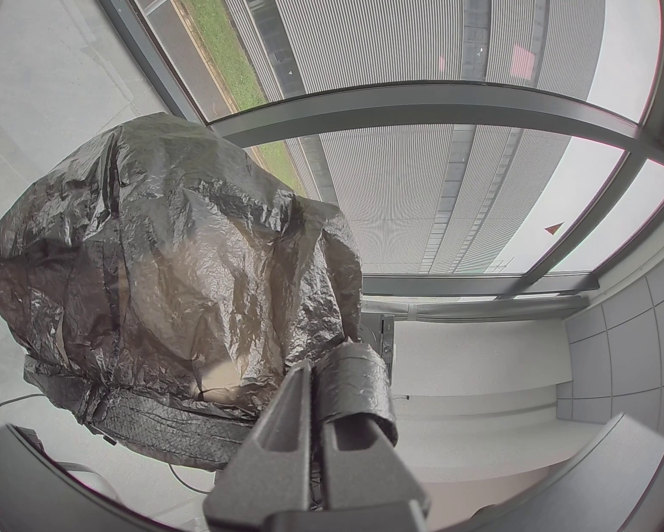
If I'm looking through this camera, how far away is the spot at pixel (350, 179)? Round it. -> 96 centimeters
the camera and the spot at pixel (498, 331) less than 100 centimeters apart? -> no
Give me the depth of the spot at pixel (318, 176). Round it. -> 96 centimeters
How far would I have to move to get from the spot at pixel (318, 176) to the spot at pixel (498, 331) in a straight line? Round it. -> 236 centimeters
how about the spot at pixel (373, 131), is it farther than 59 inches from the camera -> no
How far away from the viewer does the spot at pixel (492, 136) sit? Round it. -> 64 centimeters
